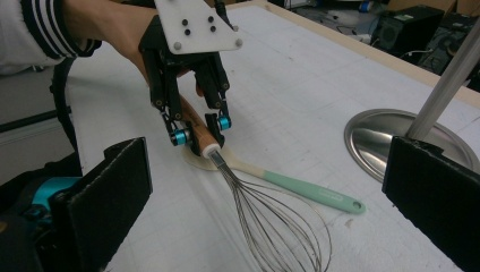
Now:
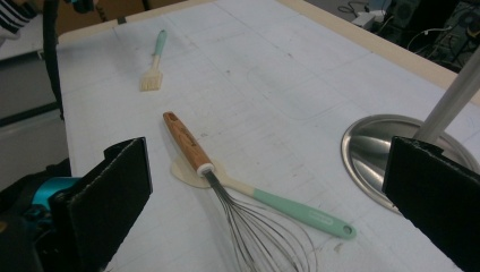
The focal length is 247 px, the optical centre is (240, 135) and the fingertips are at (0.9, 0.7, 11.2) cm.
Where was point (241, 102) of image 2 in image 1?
[247, 97]
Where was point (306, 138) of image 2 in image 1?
[311, 128]
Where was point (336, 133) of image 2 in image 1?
[339, 124]
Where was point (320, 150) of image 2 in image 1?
[325, 138]
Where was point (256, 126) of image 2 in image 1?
[262, 117]
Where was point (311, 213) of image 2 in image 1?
[322, 191]
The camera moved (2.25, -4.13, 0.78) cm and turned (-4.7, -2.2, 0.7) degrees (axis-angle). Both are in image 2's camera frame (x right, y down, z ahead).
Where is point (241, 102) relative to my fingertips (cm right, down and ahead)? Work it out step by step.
In image 1: (247, 97)
Lens distortion: small
Corrected for the turn = (247, 97) rotated by (4.7, 2.2, -0.7) degrees = (256, 76)
Shift in y = 76 - 102 = -26 px
Pixels from centre = 76 - 135 = -59 px
Depth = (focal length * move down - pixels from centre * move ahead) / shift = (247 * (-4.13) - (-59) * 0.78) / (-26) = (-1020.11 - (-46.02)) / (-26) = -974.09 / (-26) = 37.5 cm
Right of the camera = (x - centre x) * depth / focal length = (241 - 240) * 37.5 / 247 = 0.2 cm
Down from the camera = (y - centre y) * depth / focal length = (102 - 135) * 37.5 / 247 = -5.0 cm
From the fingertips = (right, down, depth) - fingertips = (0.2, -5.0, 37.5) - (0.9, 0.7, 11.2) = (-0.7, -5.7, 26.3) cm
Would the fingertips close on that exact spot? no
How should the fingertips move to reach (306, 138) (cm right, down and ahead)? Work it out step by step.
In image 1: (311, 128)
Lens distortion: small
Corrected for the turn = (311, 128) rotated by (4.7, 2.2, -0.7) degrees = (322, 106)
Shift in y = 106 - 138 = -32 px
Pixels from centre = 106 - 135 = -29 px
Depth = (focal length * move down - pixels from centre * move ahead) / shift = (247 * (-4.13) - (-29) * 0.78) / (-32) = (-1020.11 - (-22.62)) / (-32) = -997.49 / (-32) = 31.2 cm
Right of the camera = (x - centre x) * depth / focal length = (306 - 240) * 31.2 / 247 = 8.3 cm
Down from the camera = (y - centre y) * depth / focal length = (138 - 135) * 31.2 / 247 = 0.4 cm
From the fingertips = (right, down, depth) - fingertips = (8.3, 0.4, 31.2) - (0.9, 0.7, 11.2) = (7.4, -0.3, 20.0) cm
Would the fingertips close on that exact spot? no
